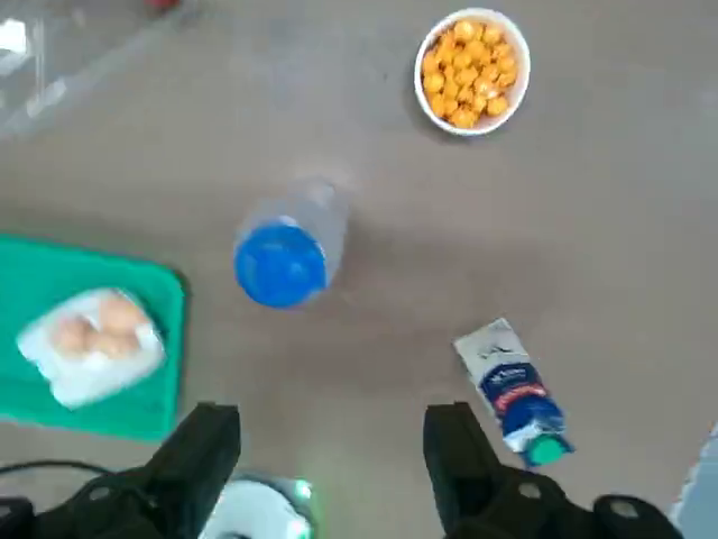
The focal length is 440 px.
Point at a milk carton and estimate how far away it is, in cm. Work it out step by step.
Pixel: (516, 391)
Edges: (490, 409), (541, 380)
Span in the image = sqrt((541 - 490)^2 + (409 - 380)^2) = 59 px
True span ≈ 5.9 cm
Distance from the camera = focal length * true span / span in the image = 440 * 5.9 / 59 = 44.0 cm
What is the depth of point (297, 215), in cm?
33.7
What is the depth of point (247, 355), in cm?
60.5
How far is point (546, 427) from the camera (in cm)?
41.1
